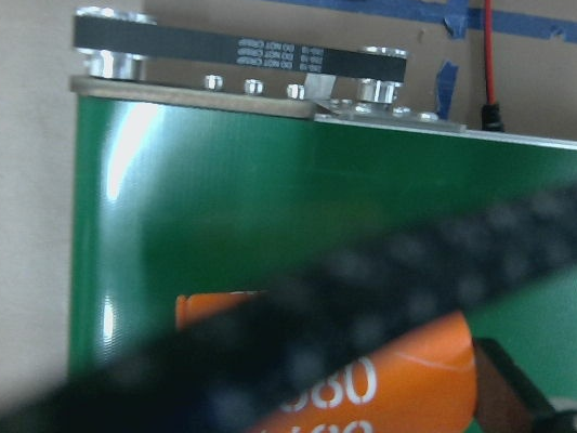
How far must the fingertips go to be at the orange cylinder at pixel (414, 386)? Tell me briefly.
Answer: About 33 millimetres straight-line.
